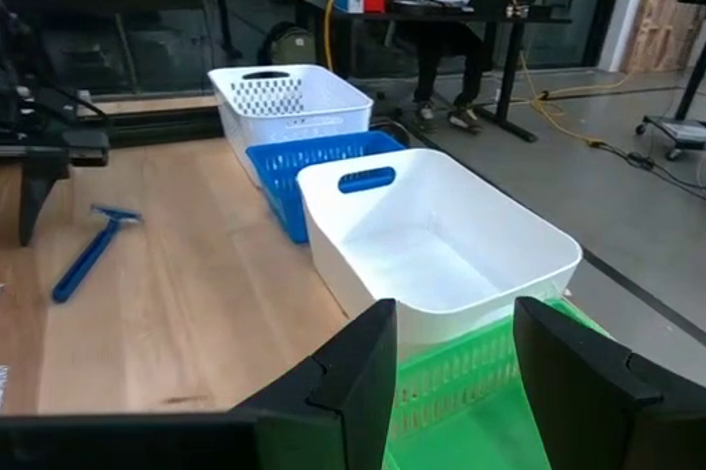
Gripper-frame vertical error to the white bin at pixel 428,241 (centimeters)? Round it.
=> down: 10 centimetres
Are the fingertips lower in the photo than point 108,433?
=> no
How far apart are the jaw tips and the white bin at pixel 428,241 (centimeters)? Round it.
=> 32 centimetres
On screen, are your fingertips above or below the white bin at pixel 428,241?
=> below
